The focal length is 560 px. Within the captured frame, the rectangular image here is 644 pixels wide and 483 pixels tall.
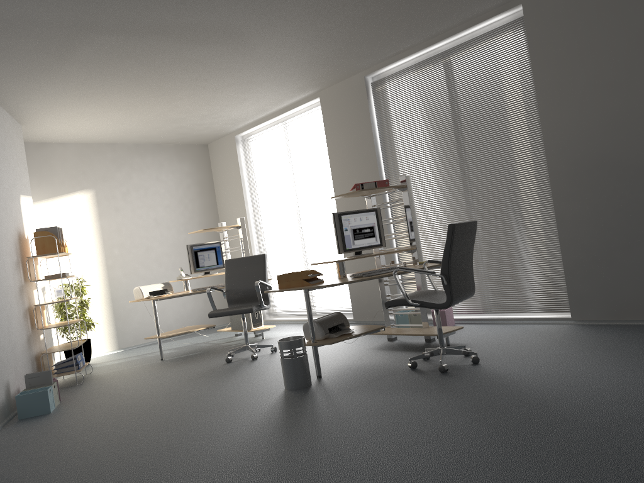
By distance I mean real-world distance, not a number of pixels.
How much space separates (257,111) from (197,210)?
2.18 m

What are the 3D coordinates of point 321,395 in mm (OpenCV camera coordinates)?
(-2, 1072, 3890)

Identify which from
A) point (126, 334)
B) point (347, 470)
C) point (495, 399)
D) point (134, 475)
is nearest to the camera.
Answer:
point (347, 470)

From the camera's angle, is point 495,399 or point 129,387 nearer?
point 495,399

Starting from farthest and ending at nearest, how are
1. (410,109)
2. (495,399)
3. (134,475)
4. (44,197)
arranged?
1. (44,197)
2. (410,109)
3. (495,399)
4. (134,475)

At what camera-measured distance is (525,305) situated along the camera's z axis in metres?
5.41

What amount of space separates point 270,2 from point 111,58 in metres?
1.63

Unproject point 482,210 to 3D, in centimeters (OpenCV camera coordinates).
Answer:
(162, -32, 566)

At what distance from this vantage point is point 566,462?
2273 mm

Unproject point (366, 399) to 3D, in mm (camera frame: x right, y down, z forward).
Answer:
(287, 1025, 3614)

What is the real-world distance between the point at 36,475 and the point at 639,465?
3009 mm

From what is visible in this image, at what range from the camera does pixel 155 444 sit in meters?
3.34

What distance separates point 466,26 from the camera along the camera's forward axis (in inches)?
216

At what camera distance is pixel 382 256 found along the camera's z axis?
5527mm

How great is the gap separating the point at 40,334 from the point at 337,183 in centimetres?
382

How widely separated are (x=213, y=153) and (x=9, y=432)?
5741 millimetres

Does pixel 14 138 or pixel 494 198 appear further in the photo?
pixel 14 138

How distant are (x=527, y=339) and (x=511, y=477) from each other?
104 inches

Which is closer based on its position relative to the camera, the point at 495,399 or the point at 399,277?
the point at 495,399

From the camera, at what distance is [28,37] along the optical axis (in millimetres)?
4365

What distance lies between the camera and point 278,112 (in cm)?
779

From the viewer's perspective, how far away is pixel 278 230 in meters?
8.15

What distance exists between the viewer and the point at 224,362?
5.74m
